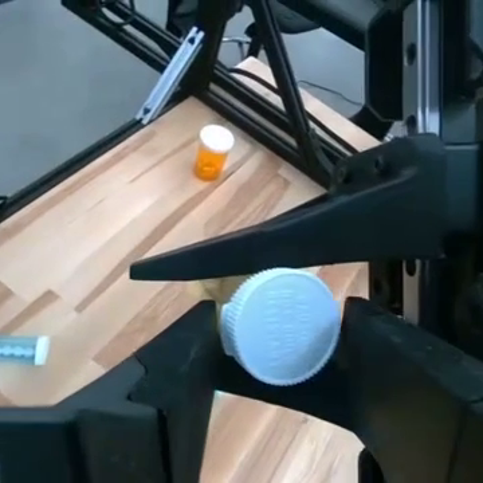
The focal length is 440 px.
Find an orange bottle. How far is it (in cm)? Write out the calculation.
Pixel: (216, 136)
Opposite edges: (210, 180), (218, 125)
Span in pixels = √((218 - 210)² + (180 - 125)²) = 56 px
Physical span ≈ 7.3 cm
Depth = focal length · physical span / span in pixels = 440 · 7.3 / 56 = 57.4 cm
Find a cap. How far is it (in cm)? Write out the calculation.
Pixel: (282, 313)
Opposite edges: (244, 368), (321, 281)
Span in pixels = √((321 - 244)² + (368 - 281)²) = 116 px
Physical span ≈ 2.6 cm
Depth = focal length · physical span / span in pixels = 440 · 2.6 / 116 = 9.9 cm
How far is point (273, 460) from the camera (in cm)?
43.0
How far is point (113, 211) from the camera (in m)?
0.537
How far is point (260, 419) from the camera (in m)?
0.449
